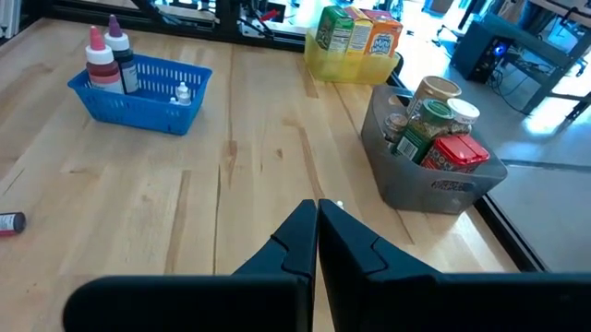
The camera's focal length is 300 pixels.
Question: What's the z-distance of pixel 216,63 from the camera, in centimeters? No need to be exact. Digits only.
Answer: 60

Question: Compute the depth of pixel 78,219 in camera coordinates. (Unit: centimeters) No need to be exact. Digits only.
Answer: 30

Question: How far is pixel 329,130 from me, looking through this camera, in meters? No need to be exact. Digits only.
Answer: 0.50

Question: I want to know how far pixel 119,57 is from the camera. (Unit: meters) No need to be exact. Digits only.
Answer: 0.39

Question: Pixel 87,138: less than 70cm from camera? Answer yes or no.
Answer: yes

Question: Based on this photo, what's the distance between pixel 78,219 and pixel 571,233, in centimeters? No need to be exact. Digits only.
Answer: 234

